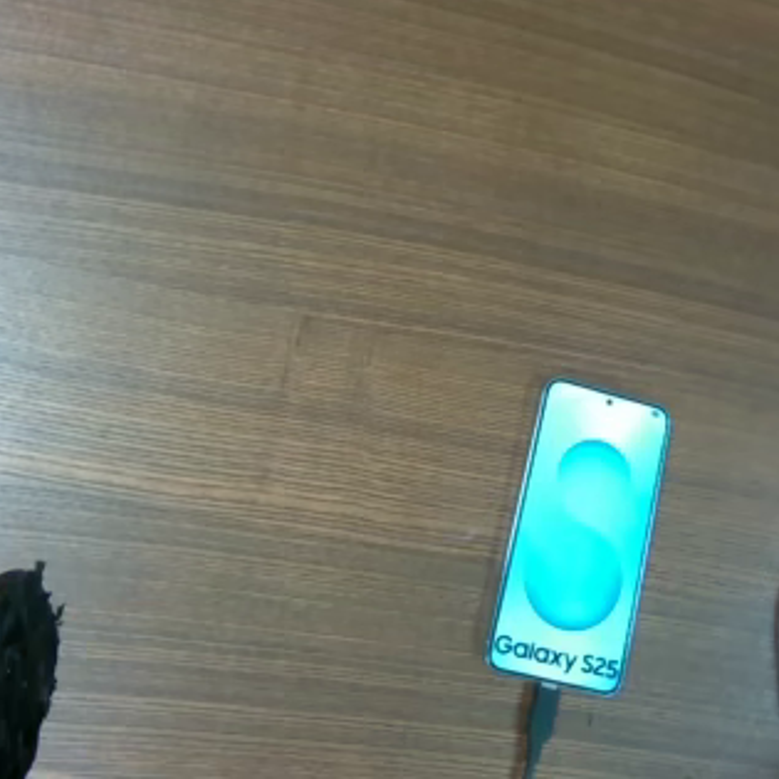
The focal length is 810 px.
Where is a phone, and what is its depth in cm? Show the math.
Position in the image: (599, 443)
Endpoints: (551, 680), (612, 395)
Span in the image = √((612 - 551)² + (680 - 395)²) = 291 px
Actual span ≈ 14.5 cm
Distance from the camera = focal length × actual span / span in the image = 810 × 14.5 / 291 = 40.4 cm
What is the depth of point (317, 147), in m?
0.422
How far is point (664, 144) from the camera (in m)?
0.465
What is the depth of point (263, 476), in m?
0.385
